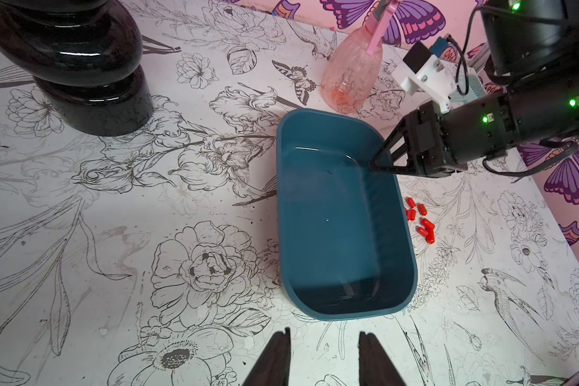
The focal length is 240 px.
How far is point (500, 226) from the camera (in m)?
0.48
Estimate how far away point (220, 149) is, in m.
0.32
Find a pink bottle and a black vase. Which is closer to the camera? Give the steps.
Pink bottle: pixel (352, 68), depth ≈ 34.4 cm
Black vase: pixel (75, 42), depth ≈ 19.2 cm
Depths: 19.2 < 34.4
Closer: black vase
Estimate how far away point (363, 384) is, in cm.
8.9
